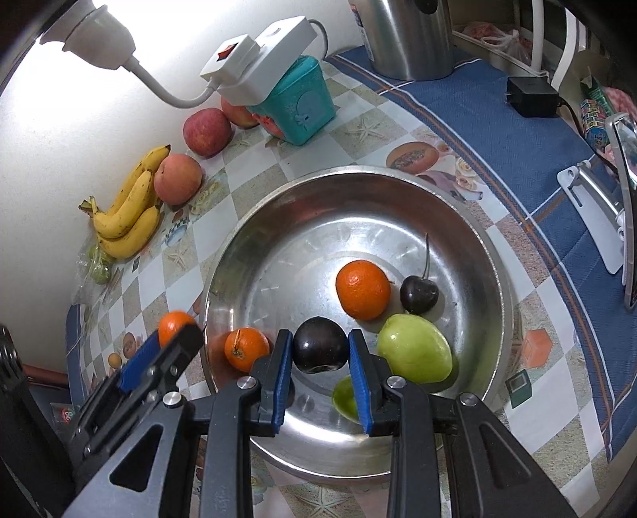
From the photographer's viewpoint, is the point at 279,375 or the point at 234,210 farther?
the point at 234,210

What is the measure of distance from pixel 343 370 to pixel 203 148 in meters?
0.33

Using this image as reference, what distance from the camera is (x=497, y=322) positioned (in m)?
0.12

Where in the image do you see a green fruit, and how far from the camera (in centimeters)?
(414, 353), 12.5 centimeters

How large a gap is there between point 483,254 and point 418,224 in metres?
0.06

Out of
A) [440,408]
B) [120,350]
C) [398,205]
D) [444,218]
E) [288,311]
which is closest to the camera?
[440,408]

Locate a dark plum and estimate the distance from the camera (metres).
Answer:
[321, 345], 0.109 metres

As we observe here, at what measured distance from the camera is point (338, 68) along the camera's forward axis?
0.28 metres

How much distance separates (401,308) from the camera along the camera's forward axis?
0.17 meters

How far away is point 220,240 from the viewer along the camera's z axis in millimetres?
250

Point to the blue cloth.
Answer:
(530,132)

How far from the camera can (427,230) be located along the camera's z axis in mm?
168

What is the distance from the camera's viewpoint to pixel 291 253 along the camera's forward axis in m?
0.21

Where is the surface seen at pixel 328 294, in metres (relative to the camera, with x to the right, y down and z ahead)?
(0.009, 0.016, 0.192)

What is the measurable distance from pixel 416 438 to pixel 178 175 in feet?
1.10

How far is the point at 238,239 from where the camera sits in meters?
0.20

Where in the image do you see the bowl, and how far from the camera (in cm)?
(358, 175), 17.5 cm

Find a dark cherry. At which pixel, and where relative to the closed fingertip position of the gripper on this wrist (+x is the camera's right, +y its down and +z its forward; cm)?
(419, 294), offset (6.5, -2.3, 1.9)

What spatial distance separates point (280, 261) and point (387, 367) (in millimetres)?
145

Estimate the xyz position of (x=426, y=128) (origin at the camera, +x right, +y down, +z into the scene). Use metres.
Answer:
(0.110, -0.147, 0.196)

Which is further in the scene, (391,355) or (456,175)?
(456,175)

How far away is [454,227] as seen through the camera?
0.14m
